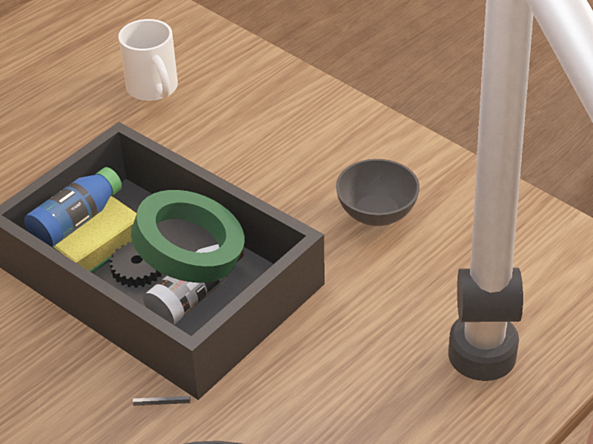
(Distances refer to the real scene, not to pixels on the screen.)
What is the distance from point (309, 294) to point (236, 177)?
211 millimetres

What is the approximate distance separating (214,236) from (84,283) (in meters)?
0.154

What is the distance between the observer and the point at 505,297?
1175mm

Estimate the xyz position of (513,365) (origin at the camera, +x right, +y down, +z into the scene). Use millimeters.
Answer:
(215, 142, 1243)

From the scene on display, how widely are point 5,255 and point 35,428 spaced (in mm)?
218

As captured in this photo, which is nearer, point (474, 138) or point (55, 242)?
point (55, 242)

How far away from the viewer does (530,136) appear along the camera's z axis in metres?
2.601

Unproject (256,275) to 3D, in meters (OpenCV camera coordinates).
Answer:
(-0.043, 0.058, 1.350)

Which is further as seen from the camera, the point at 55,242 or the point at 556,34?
the point at 55,242

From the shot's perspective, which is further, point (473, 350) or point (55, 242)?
point (55, 242)

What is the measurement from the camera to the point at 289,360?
1.266 m

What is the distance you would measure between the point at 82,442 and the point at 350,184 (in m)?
0.432

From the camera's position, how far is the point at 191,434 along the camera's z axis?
120.3 cm

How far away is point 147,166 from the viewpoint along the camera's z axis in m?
1.420

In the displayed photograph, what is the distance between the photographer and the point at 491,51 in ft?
3.458

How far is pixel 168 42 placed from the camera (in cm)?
154.0

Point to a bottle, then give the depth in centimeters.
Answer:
[72,206], 133.0 centimeters

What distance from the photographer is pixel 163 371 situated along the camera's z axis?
4.092 feet
